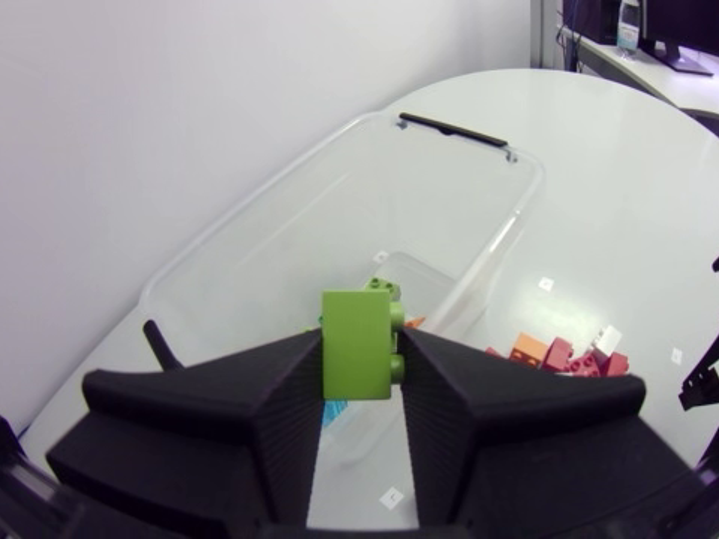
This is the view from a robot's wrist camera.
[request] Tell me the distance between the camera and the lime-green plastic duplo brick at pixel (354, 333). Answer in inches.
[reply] roughly 3.8 inches
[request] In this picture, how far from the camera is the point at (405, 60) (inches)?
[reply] roughly 26.4 inches
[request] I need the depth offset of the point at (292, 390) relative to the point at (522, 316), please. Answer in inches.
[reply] roughly -10.8 inches
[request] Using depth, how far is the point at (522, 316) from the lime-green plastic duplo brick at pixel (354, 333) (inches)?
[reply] roughly 11.8 inches
